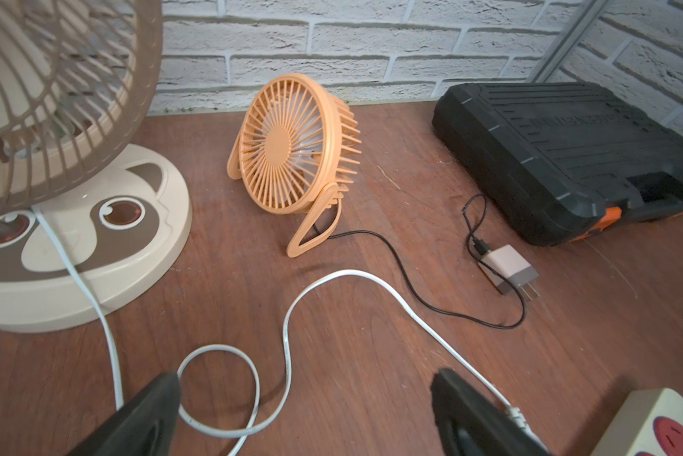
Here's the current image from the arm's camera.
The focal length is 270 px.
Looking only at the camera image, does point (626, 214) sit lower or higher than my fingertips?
In the camera image, point (626, 214) appears higher than the fingertips.
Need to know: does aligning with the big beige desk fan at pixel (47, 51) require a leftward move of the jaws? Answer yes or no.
yes
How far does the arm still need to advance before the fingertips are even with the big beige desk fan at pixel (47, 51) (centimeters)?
Around 11.5 centimeters forward.
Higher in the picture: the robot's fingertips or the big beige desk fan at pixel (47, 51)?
The big beige desk fan at pixel (47, 51) is higher in the picture.
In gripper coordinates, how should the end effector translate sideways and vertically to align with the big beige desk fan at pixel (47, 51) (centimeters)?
Go 14.8 centimeters left and 10.2 centimeters up.
